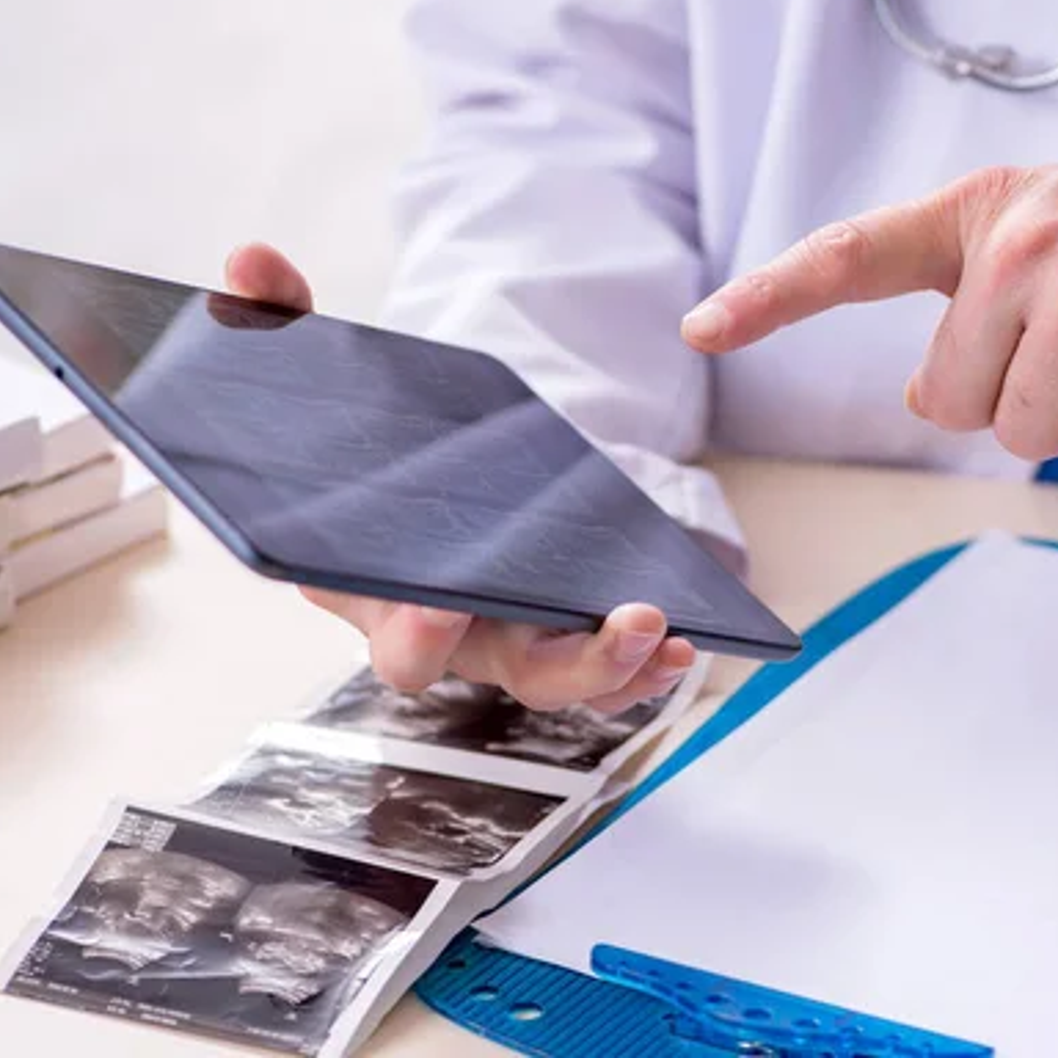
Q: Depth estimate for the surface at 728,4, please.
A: 43.2 in
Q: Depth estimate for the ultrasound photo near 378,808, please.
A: 34.0 in
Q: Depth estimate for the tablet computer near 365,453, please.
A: 32.0 in
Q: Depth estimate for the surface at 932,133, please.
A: 42.9 in
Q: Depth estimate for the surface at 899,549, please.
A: 41.8 in
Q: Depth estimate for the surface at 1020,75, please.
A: 42.5 in
